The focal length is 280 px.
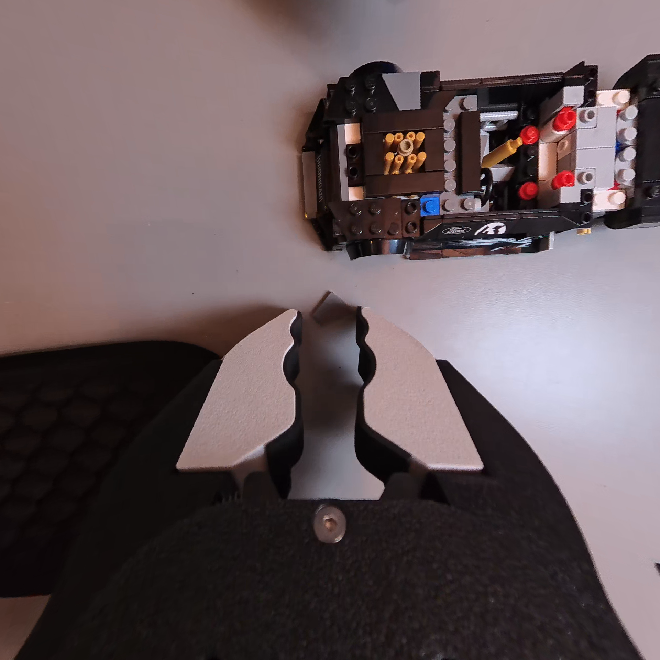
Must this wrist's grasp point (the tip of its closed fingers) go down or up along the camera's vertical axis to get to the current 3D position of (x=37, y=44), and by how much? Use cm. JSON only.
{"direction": "up", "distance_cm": 13.4}

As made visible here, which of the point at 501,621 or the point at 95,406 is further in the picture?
the point at 95,406

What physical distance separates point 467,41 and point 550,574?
0.203 metres

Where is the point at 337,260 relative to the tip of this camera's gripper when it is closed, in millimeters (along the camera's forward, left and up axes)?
(0, -4, 28)

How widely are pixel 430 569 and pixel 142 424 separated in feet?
0.456

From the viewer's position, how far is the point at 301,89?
0.452 ft

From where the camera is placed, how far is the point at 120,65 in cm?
13.9

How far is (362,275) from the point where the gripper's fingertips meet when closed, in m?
0.027

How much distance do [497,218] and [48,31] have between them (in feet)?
0.767

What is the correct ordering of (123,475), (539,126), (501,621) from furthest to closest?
1. (539,126)
2. (123,475)
3. (501,621)

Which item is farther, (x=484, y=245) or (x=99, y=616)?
(x=484, y=245)

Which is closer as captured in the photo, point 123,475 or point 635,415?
point 123,475

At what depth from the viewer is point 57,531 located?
0.456ft

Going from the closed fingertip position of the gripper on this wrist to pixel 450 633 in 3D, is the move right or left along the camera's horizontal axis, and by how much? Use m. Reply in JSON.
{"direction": "right", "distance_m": 0.017}

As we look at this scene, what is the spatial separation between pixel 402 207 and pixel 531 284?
8.3 centimetres

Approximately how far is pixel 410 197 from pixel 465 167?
0.079 ft

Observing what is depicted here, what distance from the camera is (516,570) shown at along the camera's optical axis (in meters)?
0.044

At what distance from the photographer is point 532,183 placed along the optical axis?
0.125 metres

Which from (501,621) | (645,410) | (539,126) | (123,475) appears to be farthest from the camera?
(645,410)

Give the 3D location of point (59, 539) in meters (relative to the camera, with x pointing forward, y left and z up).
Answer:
(0.139, 0.136, -0.105)

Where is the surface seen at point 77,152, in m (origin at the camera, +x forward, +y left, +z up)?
(0.143, 0.130, 0.091)

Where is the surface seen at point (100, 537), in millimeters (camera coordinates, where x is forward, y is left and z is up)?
(51, 42, -38)

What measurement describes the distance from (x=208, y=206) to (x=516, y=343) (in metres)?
0.176

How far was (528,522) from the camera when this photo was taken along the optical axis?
53mm

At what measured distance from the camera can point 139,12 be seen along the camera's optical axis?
0.447 feet

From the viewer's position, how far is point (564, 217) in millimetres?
113

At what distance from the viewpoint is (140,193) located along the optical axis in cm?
14.4
